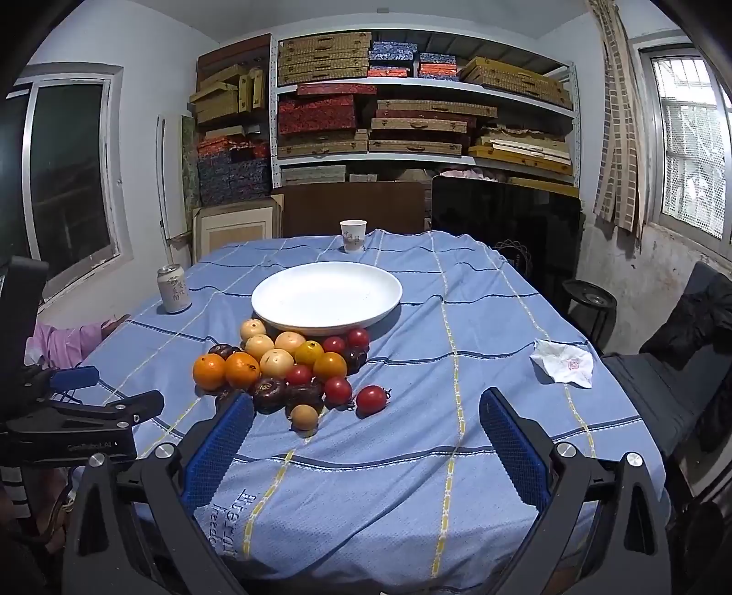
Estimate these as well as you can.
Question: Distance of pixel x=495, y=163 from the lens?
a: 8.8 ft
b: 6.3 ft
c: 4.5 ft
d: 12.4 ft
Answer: c

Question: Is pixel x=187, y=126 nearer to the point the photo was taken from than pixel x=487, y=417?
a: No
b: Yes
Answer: a

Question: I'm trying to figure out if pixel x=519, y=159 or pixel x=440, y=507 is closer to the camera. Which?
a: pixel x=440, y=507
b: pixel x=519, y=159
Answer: a

